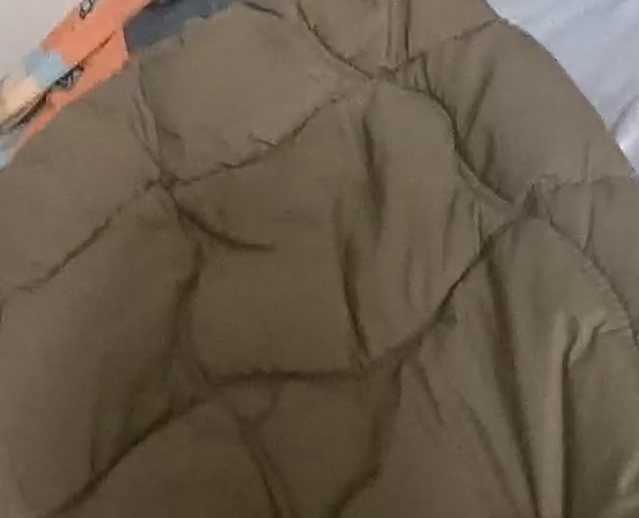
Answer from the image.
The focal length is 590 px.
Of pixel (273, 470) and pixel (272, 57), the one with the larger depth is pixel (272, 57).
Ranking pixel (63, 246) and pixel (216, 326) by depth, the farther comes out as pixel (63, 246).
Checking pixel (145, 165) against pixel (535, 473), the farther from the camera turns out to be pixel (145, 165).
